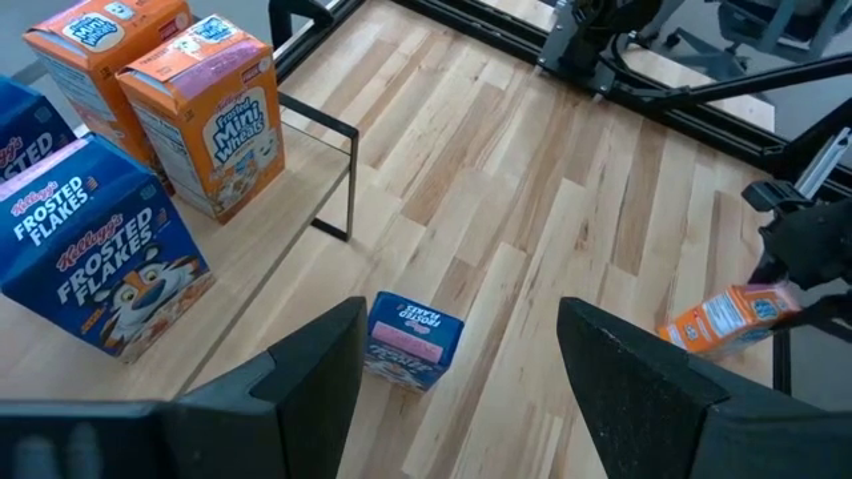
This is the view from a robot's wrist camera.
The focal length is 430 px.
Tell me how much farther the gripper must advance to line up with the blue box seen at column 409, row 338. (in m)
0.185
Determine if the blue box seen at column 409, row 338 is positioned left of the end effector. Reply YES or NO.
YES.
